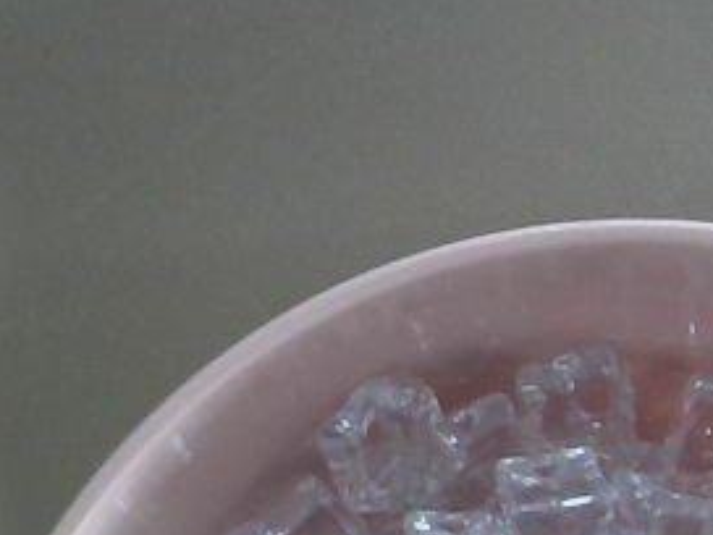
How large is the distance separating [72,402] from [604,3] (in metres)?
0.155

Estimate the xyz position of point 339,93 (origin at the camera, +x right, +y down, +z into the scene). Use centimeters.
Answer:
(-0.4, -4.1, 28.7)

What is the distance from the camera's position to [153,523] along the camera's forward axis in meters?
0.202

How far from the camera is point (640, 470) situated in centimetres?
23.2

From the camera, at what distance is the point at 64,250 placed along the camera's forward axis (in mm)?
284

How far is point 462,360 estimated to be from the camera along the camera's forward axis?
0.224m

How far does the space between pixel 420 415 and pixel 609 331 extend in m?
0.039

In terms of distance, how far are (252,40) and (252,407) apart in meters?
0.120

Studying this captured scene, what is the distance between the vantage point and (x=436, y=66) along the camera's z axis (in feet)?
0.941

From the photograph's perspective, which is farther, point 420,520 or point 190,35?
point 190,35

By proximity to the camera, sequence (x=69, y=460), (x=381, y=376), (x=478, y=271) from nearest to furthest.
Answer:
1. (x=478, y=271)
2. (x=381, y=376)
3. (x=69, y=460)

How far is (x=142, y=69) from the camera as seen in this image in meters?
0.288

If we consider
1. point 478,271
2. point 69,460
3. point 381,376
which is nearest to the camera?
point 478,271

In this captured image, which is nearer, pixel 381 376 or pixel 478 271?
pixel 478 271

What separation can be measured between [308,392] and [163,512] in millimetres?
32

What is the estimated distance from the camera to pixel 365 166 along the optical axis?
285 millimetres

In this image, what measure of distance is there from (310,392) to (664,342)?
0.064 metres

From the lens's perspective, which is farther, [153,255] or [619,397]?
[153,255]

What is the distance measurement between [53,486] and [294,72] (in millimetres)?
112

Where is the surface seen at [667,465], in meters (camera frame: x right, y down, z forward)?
(0.058, 0.037, 0.232)

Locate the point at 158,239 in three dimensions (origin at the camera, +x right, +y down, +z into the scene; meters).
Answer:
(-0.047, -0.006, 0.284)

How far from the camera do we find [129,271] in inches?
11.13

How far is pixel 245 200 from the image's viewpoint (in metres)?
0.284
